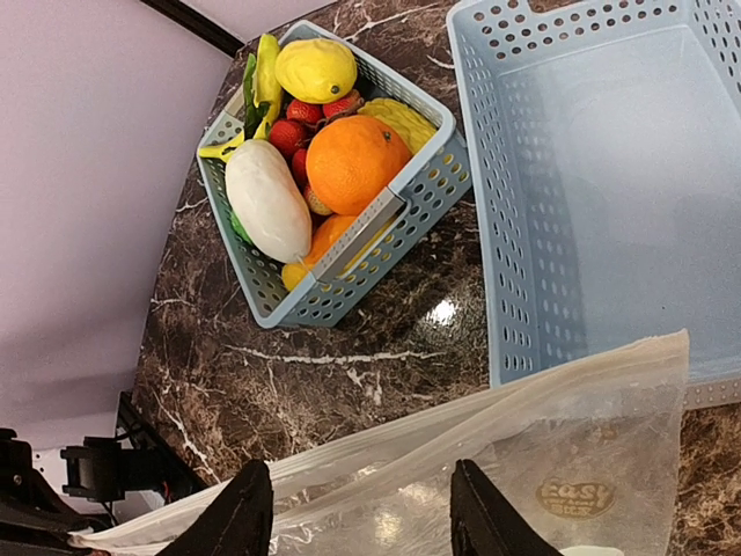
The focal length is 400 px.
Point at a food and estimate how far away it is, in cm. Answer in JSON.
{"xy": [356, 155], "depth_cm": 25.2}
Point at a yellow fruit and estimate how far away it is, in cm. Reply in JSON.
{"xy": [315, 68], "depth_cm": 29.0}
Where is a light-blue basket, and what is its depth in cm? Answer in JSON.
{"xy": [431, 184], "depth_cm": 27.5}
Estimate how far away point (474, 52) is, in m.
0.275
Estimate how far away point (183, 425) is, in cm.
48.1
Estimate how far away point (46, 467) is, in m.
0.349
